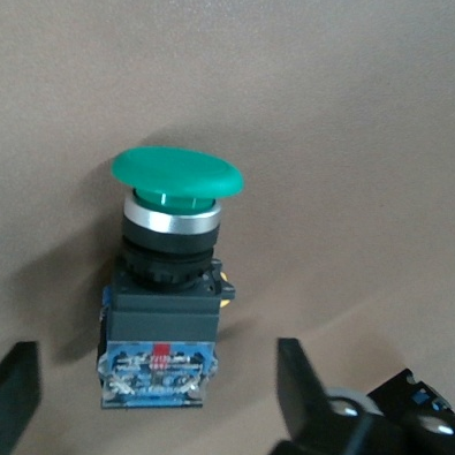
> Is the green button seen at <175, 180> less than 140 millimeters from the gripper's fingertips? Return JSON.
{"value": true}
